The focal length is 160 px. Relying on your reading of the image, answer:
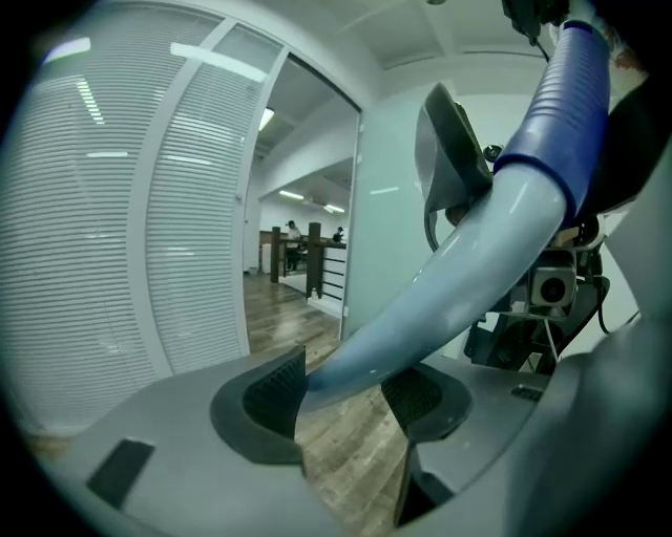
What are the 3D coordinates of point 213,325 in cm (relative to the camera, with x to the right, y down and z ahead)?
(-68.9, 30.9, 69.5)

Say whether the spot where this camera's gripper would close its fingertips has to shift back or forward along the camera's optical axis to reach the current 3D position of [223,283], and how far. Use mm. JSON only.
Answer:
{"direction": "forward", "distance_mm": 607}

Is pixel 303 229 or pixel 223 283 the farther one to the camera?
pixel 303 229

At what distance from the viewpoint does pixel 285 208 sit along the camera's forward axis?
4.638 m

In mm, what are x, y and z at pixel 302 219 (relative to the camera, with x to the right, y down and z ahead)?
(-1271, -1634, 5058)

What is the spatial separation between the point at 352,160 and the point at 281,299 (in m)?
2.596

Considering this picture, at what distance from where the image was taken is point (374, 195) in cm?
129.9

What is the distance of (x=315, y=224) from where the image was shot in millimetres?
2615

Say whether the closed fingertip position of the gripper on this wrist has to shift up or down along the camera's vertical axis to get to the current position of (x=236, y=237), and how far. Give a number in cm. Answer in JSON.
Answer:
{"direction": "up", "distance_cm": 21.7}

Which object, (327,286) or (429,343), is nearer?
(429,343)

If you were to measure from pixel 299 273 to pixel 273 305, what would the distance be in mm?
2263

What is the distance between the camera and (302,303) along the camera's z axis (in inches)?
104.12

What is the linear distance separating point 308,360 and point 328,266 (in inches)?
61.33

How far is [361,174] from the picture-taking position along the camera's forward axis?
53.59 inches

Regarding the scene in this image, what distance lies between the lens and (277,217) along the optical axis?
14.970 feet

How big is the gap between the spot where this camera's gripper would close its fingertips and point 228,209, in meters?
0.888

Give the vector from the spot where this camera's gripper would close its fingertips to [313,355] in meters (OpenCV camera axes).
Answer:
(-0.272, 0.769, 1.275)

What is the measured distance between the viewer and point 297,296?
297.5 centimetres

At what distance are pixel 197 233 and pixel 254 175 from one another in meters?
4.546

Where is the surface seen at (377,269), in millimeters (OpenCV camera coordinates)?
(312, 3, 1341)

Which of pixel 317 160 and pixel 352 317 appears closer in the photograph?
pixel 352 317

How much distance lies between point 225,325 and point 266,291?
2544mm

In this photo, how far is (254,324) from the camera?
1805 mm

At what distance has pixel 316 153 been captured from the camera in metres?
2.470

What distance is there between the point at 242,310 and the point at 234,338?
181 mm

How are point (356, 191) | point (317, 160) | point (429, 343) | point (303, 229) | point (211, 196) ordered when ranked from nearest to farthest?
point (429, 343)
point (211, 196)
point (356, 191)
point (317, 160)
point (303, 229)

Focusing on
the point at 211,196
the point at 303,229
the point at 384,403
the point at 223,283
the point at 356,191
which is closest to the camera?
the point at 211,196
